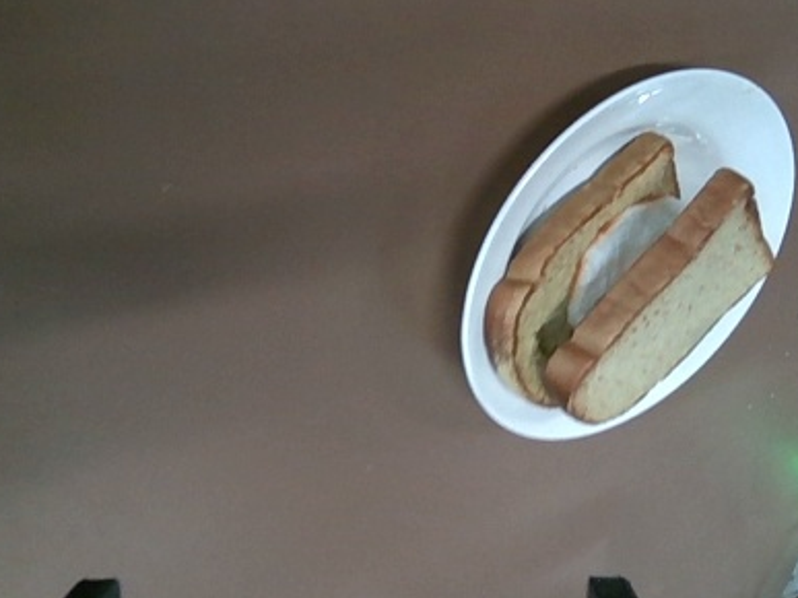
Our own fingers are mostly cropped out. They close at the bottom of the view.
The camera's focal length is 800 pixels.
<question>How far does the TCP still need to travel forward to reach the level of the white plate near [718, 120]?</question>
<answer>26.2 cm</answer>
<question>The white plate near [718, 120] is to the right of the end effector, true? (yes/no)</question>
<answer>yes</answer>
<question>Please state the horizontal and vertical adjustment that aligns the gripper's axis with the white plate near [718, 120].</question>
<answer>right: 17.2 cm, up: 13.0 cm</answer>
